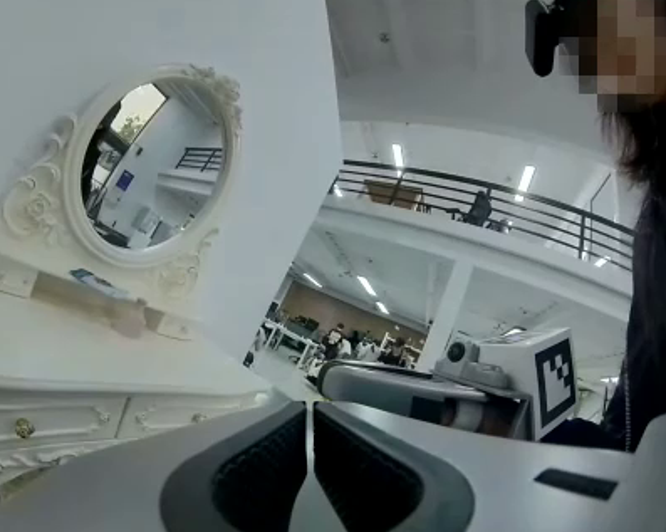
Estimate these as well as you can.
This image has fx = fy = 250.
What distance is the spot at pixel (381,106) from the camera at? 454 cm
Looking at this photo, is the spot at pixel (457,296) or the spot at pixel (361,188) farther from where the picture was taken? the spot at pixel (361,188)
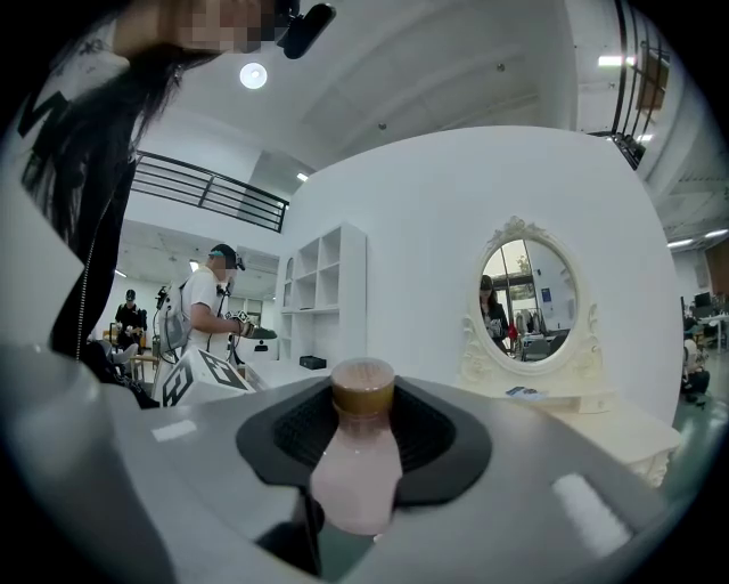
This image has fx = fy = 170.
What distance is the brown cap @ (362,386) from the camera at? 8 cm
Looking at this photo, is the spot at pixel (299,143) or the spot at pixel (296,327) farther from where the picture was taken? the spot at pixel (299,143)
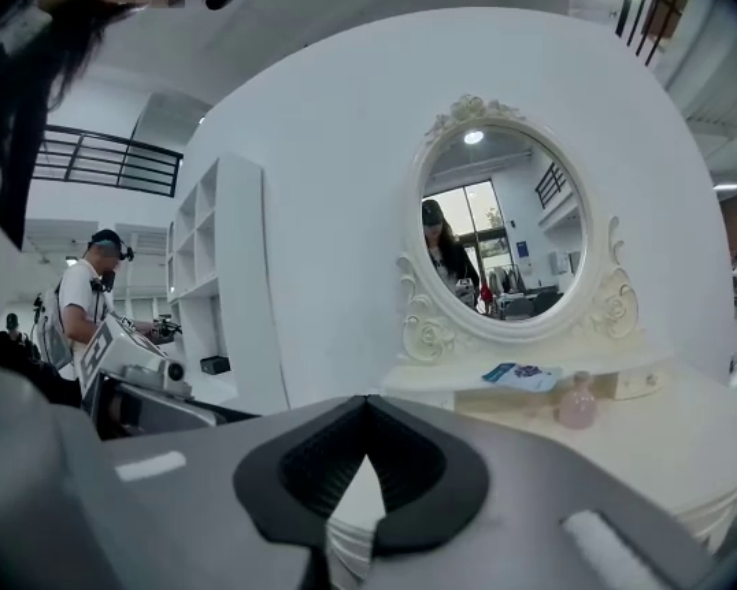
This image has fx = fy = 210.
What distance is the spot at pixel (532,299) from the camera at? 47 cm
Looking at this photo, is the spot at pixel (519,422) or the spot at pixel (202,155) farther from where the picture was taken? the spot at pixel (202,155)
